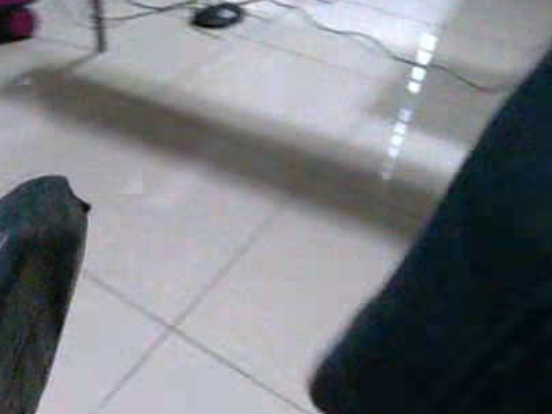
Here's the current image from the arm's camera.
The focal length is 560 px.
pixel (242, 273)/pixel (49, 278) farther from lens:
pixel (242, 273)
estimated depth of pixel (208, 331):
96.5 cm
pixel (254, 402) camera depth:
87.8 cm
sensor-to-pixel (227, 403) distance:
87.2 cm
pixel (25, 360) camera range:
7.3 cm
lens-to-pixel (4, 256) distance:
6.7 cm
